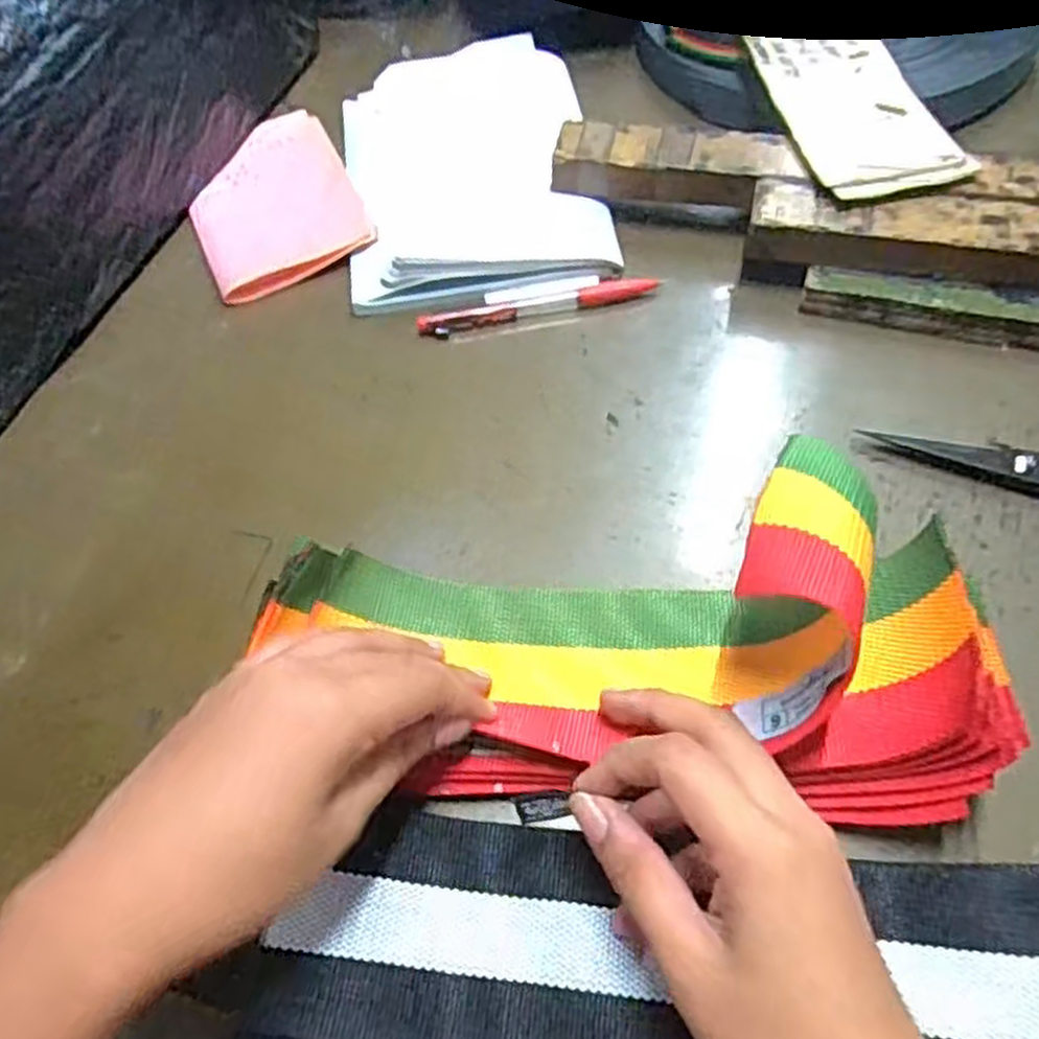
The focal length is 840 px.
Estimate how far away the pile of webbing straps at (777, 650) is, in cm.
31.5
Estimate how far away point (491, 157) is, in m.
0.518
